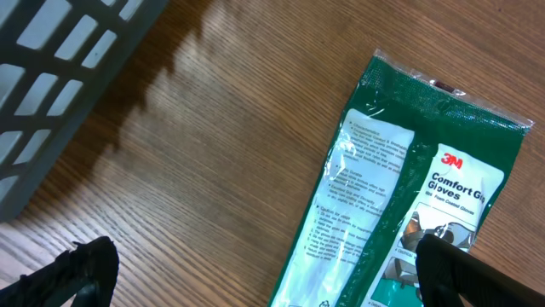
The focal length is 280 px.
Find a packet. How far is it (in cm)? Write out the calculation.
Pixel: (424, 147)
Edges: (319, 176), (471, 246)
Size in pixels = √((471 - 319)² + (246 - 176)²) = 167 px
Real size ≈ 12.7 cm
Distance from the camera = focal length × real size / size in pixels = 280 × 12.7 / 167 = 21.3 cm
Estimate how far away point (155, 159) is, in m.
0.221
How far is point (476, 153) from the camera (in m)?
0.208
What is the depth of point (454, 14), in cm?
21.5
